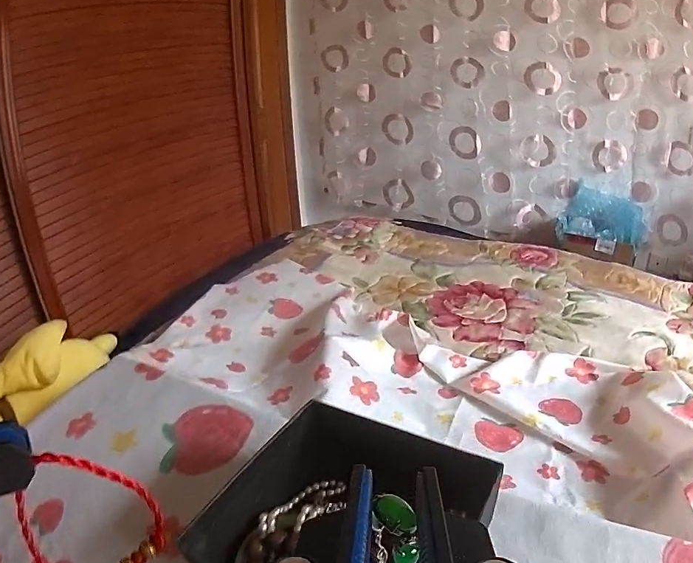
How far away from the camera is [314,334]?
855mm

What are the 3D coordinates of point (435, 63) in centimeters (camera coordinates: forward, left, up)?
(182.4, -35.6, 97.8)

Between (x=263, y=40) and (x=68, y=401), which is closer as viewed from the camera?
(x=68, y=401)

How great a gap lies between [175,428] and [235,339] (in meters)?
0.539

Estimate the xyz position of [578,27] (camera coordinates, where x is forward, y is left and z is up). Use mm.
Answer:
(1459, -874, 1082)

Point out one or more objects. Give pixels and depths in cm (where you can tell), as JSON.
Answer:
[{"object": "green pendant necklace", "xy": [393, 515]}, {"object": "flowered bedspread", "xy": [508, 301], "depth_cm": 105.4}, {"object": "black open box", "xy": [257, 508], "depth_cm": 23.8}, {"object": "bracelet", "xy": [102, 537]}]

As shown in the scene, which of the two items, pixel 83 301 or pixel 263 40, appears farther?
pixel 263 40

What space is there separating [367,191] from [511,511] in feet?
6.854

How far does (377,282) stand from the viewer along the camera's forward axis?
117.6 centimetres

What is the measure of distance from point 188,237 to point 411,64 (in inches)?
51.56

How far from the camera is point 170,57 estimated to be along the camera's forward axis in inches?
38.70

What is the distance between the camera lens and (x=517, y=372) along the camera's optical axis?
0.776m

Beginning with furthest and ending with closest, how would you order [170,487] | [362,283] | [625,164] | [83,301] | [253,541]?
1. [625,164]
2. [362,283]
3. [83,301]
4. [170,487]
5. [253,541]

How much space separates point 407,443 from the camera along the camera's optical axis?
242mm

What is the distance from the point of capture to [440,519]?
0.085 metres

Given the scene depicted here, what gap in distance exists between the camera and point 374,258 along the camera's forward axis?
1.282 meters

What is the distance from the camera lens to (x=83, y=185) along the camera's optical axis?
33.67 inches

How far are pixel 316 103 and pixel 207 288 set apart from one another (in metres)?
1.436
